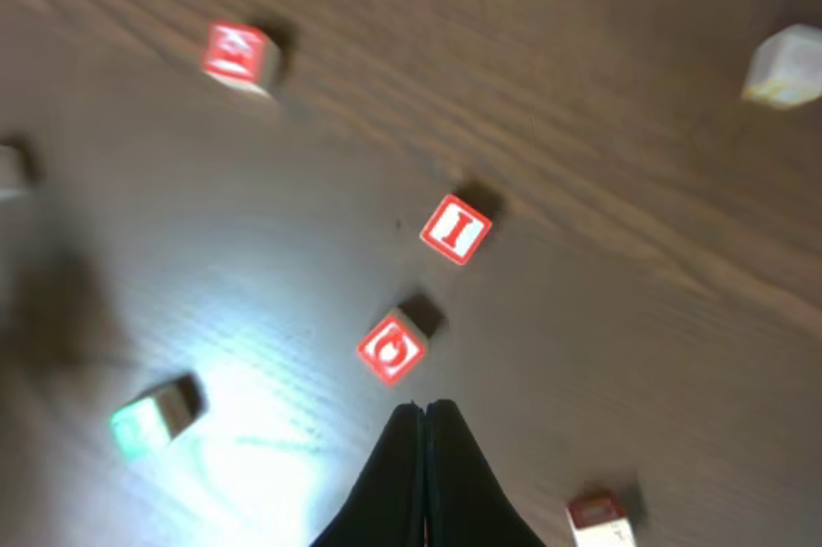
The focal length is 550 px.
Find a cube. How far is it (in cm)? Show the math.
Pixel: (797, 61)
Opposite edges: (783, 108), (807, 28)
Apparent span = sqrt((807 - 783)**2 + (108 - 28)**2) = 84 px
True span ~ 4.4 cm
Depth = focal length * true span / apparent span = 550 * 4.4 / 84 = 28.8 cm
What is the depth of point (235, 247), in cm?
34.3
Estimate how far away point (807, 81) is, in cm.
29.4
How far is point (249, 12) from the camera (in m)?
0.338
